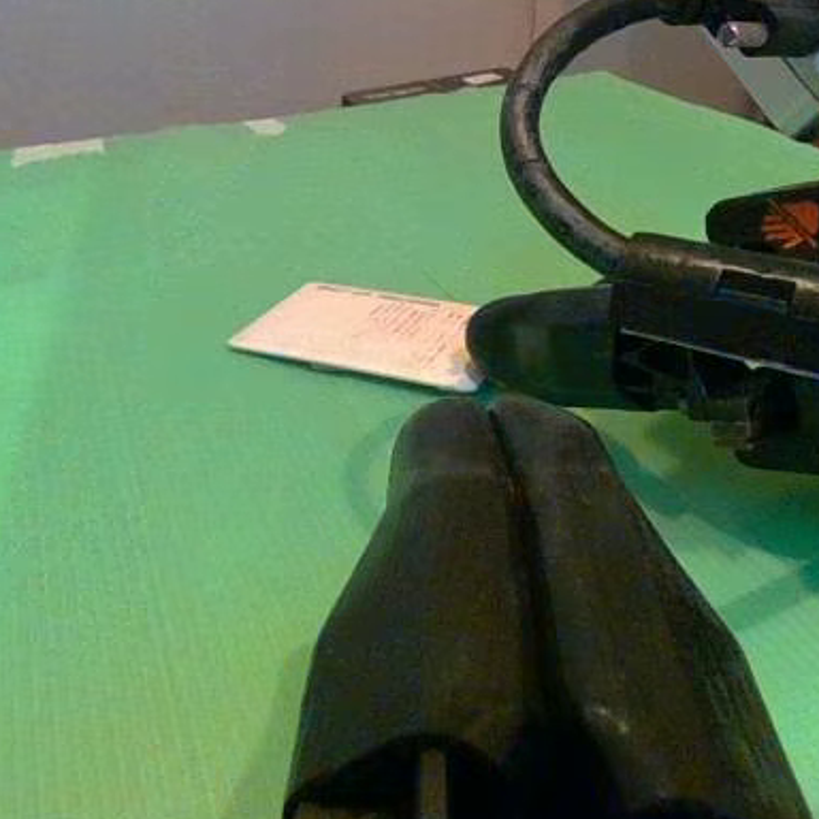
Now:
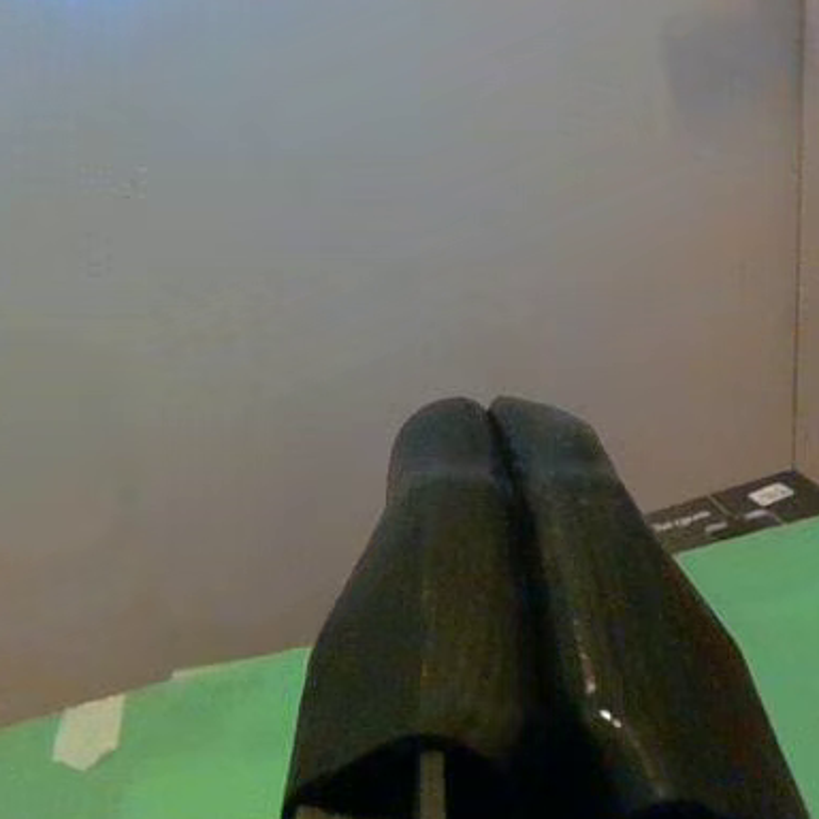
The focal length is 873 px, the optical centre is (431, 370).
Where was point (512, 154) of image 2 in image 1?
out of view
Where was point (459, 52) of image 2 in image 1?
out of view
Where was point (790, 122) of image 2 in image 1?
out of view
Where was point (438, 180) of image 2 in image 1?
out of view
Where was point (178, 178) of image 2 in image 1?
out of view
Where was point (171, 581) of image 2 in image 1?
out of view
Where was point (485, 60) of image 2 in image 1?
out of view
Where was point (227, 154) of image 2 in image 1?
out of view
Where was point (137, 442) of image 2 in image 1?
out of view
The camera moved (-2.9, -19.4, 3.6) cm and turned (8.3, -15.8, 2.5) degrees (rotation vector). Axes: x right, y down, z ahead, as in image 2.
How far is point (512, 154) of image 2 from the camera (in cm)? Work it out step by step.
Match in image 1: out of view, so can't triangulate
Estimated depth ≈ 61.9 cm
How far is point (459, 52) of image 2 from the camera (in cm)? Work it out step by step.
Match in image 1: out of view, so can't triangulate
Estimated depth ≈ 58.0 cm
